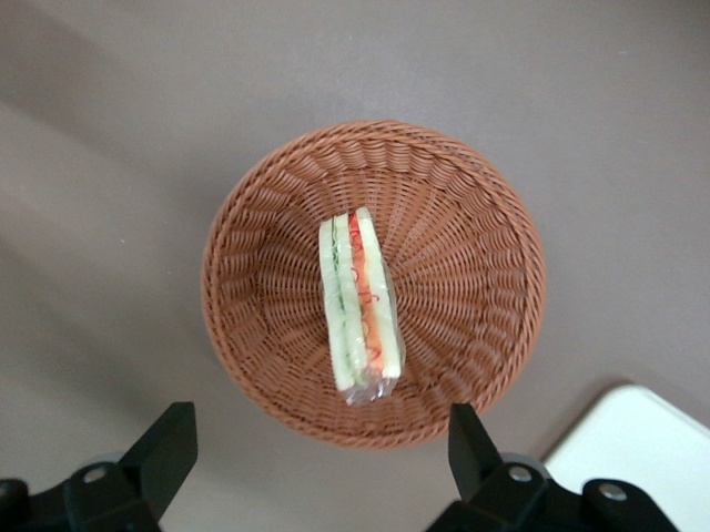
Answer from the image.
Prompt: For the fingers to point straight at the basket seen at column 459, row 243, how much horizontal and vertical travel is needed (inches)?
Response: Slide 4.2 inches right and 1.5 inches up.

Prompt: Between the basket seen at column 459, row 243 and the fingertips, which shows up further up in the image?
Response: The basket seen at column 459, row 243 is further up in the image.

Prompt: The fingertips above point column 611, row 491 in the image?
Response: Yes.

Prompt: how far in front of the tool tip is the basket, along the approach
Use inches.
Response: About 9.5 inches, forward only.

